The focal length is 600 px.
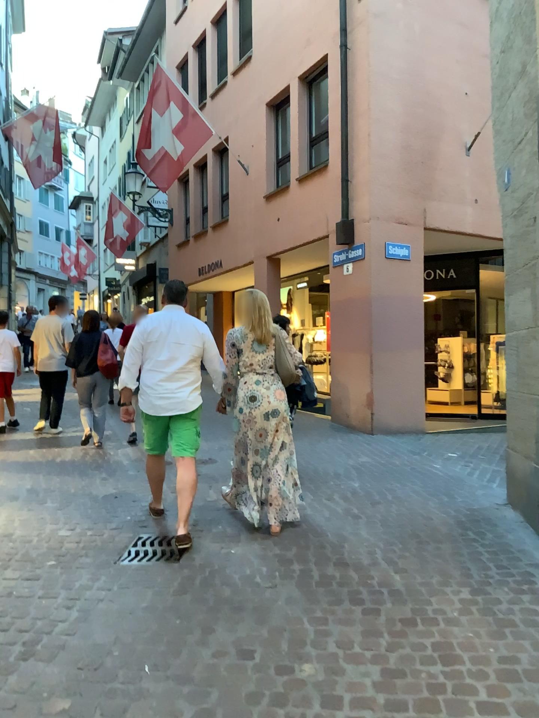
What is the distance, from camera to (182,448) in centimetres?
399

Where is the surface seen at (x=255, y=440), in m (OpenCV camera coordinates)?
(-0.09, 0.62, 4.13)

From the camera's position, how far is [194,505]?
4684mm

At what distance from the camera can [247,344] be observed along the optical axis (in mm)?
4172

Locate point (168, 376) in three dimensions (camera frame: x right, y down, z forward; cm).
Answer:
(-66, 16, 397)

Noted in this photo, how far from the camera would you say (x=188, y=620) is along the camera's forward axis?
2.82m

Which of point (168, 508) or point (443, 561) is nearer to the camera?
point (443, 561)

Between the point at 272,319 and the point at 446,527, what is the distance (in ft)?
6.05

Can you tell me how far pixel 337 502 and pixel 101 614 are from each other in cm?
220

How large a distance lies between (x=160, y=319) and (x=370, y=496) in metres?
2.19

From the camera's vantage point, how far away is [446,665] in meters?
2.39

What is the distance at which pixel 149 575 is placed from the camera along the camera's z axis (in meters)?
3.37

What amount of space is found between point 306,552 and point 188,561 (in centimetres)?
71

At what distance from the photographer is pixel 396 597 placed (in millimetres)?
3004

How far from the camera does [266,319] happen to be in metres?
4.22

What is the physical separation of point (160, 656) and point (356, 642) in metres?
0.84

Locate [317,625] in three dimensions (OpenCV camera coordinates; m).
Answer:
(0.22, 1.26, 2.74)

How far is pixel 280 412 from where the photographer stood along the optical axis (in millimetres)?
4117

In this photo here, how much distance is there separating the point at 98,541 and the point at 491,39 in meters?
4.42
